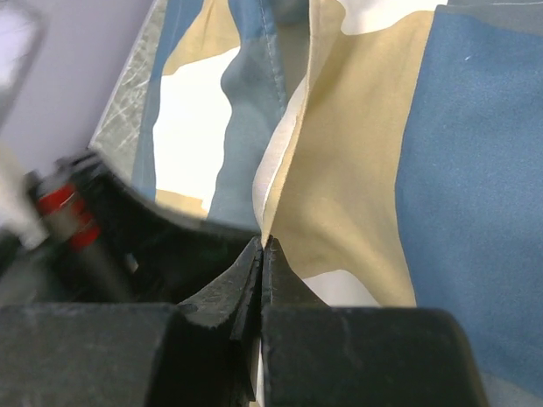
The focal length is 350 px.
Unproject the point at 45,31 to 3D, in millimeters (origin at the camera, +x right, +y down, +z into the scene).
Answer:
(-286, -217, 435)

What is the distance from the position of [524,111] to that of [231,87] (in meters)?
0.184

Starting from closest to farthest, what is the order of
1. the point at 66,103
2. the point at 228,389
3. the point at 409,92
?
the point at 228,389 → the point at 409,92 → the point at 66,103

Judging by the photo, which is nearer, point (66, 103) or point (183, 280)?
point (183, 280)

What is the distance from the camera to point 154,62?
429mm

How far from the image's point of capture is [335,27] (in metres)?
0.217

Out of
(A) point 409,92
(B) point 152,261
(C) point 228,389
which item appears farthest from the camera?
(A) point 409,92

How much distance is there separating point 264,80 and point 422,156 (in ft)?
0.388

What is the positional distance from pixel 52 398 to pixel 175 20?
448 millimetres

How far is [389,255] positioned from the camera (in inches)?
7.87

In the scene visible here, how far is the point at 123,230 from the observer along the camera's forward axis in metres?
0.148

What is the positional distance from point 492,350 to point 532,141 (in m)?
0.105

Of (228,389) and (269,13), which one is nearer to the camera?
(228,389)

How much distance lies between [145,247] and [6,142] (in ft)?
1.571

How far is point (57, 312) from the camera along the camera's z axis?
0.034 metres

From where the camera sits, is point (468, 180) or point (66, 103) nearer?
point (468, 180)

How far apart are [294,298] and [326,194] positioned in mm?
146

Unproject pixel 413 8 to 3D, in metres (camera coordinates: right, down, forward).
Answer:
(0.085, -0.117, 0.202)

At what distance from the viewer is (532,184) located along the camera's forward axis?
0.161 meters

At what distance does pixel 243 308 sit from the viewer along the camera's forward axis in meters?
0.076

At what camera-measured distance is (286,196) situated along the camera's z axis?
23.0cm

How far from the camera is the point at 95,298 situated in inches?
5.74

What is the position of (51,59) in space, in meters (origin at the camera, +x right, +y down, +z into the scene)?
(-0.294, -0.192, 0.460)
